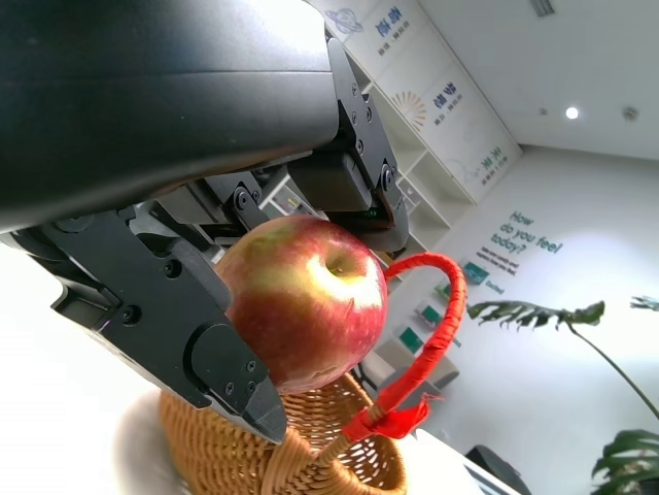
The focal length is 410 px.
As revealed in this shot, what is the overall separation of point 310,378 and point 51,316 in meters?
0.288

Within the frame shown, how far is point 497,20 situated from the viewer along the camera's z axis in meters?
2.871

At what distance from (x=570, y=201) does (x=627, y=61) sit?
3.804 ft

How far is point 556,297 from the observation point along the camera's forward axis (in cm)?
291.2

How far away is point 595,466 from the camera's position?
1369 mm

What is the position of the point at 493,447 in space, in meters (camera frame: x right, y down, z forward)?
(1.029, 1.293, 2.624)

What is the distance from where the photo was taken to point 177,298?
0.291 feet

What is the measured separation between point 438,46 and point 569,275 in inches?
85.96

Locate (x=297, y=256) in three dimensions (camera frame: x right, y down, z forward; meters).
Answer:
(-0.013, 0.003, 0.136)

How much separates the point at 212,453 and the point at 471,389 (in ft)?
10.077

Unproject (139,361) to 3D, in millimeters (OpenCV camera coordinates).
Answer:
(-40, 23, 84)

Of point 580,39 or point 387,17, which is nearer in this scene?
point 580,39

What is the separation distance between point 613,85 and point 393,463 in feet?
10.360

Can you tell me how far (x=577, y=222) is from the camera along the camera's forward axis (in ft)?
10.280

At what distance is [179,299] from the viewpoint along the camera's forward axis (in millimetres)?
89

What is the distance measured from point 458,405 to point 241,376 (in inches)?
126.18

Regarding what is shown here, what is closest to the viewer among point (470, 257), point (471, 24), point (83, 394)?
point (83, 394)

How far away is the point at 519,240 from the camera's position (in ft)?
11.252

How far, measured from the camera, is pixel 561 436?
7.844 ft

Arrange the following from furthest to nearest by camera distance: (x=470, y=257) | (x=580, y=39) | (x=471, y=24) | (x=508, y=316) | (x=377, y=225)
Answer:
(x=470, y=257) → (x=471, y=24) → (x=580, y=39) → (x=508, y=316) → (x=377, y=225)

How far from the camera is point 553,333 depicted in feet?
9.076

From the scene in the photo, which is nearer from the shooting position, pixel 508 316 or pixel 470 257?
pixel 508 316

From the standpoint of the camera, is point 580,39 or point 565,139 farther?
point 565,139
